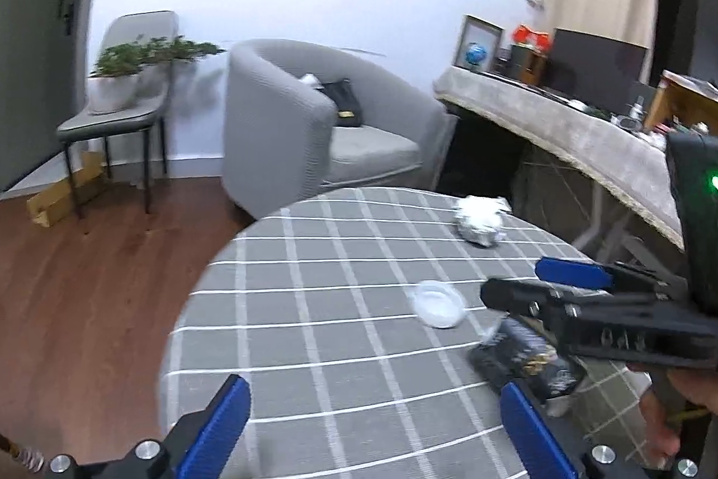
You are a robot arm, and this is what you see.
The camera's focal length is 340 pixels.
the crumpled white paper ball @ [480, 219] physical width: 53 mm
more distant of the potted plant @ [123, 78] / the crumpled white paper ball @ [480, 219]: the potted plant
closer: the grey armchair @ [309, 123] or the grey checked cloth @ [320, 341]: the grey checked cloth
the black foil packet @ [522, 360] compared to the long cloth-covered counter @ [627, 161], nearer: the black foil packet
